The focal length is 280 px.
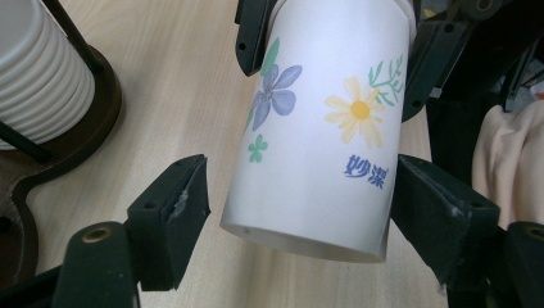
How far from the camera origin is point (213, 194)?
0.533 ft

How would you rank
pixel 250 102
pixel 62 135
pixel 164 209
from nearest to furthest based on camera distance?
1. pixel 164 209
2. pixel 62 135
3. pixel 250 102

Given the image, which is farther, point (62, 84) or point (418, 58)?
point (62, 84)

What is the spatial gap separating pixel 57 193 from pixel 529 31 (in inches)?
18.13

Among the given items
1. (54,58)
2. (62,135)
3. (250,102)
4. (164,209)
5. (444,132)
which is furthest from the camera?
(444,132)

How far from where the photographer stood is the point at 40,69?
0.422 feet

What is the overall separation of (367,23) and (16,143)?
0.161 metres

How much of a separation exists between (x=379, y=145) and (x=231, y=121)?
12.1 centimetres

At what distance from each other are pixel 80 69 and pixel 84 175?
0.197 feet

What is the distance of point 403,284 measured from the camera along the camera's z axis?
150mm

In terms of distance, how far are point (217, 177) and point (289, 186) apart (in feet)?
0.328

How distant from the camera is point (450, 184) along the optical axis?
0.228 feet

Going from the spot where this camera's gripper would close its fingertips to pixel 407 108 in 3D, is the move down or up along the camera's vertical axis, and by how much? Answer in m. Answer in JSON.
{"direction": "up", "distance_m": 0.024}

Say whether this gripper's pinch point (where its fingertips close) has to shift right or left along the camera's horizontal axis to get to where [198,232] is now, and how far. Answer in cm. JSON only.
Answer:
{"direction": "left", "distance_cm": 3.4}

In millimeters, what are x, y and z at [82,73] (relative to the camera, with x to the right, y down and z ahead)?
(-108, -46, 159)

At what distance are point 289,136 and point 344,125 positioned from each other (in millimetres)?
16

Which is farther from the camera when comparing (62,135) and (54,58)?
(62,135)

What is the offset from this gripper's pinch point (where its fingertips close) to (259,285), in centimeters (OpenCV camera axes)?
(-1.6, 6.2, 3.1)

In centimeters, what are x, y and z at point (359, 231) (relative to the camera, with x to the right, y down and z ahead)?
(2.4, 2.1, 7.4)

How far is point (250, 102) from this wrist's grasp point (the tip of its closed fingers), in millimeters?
95

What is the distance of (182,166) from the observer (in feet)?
0.288

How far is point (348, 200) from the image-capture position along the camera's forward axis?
7.4cm

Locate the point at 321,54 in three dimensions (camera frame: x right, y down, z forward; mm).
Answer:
(15, -29, 83)

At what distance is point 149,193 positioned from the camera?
0.238ft

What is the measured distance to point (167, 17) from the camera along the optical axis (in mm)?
221

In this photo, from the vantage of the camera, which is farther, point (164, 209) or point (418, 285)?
point (418, 285)

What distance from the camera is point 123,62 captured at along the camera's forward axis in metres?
0.197
